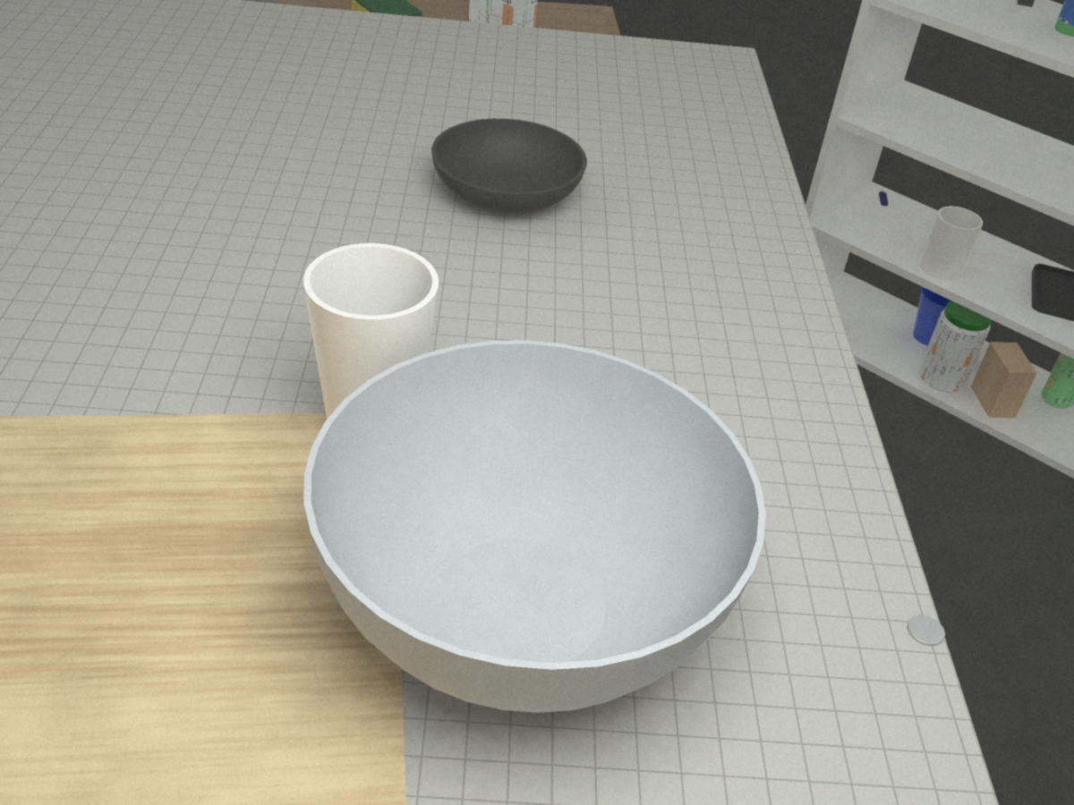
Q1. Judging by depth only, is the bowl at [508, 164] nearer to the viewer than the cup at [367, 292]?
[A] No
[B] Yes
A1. A

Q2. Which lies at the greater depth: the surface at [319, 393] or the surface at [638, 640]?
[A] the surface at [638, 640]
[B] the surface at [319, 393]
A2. B

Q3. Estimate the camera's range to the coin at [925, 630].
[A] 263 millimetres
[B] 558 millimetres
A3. B

